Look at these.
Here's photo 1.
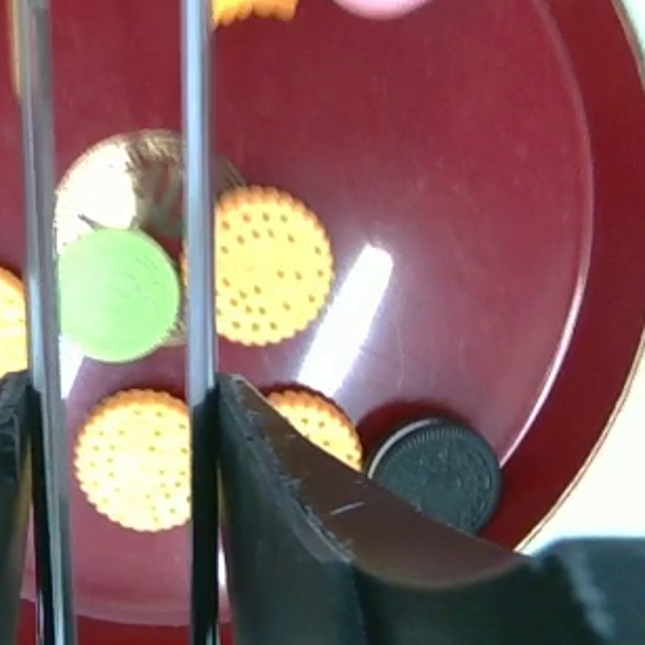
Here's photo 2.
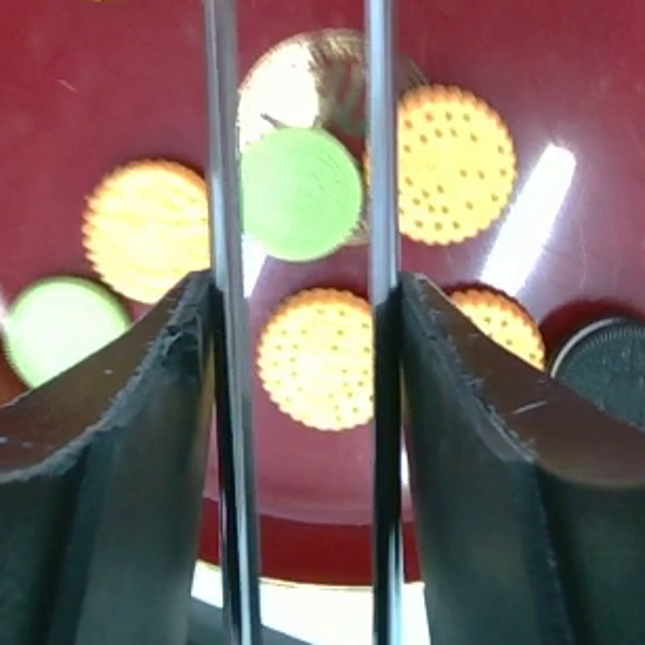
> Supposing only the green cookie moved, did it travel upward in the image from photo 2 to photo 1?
no
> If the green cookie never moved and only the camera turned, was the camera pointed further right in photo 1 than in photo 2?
yes
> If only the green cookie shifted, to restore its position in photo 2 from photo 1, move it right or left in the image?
right
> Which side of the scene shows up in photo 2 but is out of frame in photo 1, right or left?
left
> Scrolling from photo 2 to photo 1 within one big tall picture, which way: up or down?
up
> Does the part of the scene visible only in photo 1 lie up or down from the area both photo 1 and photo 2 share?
up
